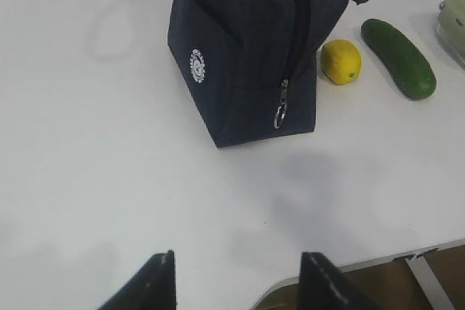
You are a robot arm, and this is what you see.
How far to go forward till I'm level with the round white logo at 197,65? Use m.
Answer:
0.314 m
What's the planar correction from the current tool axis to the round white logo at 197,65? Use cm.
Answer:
3.8 cm to the left; 3.6 cm up
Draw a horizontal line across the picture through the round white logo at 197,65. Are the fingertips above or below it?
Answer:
below
